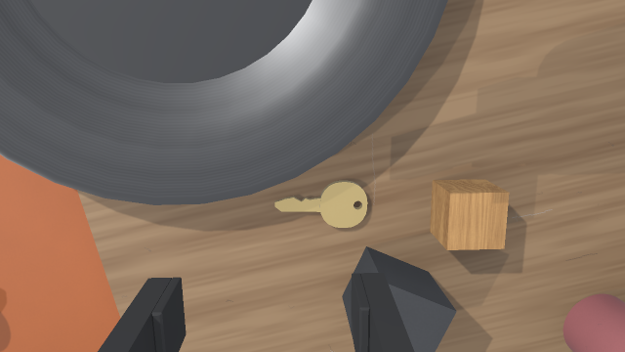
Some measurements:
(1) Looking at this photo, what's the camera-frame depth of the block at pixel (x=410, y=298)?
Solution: 7.5 inches
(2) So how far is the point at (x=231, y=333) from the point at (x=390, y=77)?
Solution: 5.5 inches
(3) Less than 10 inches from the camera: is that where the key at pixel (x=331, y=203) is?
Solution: yes
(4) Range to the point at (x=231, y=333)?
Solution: 9.1 inches
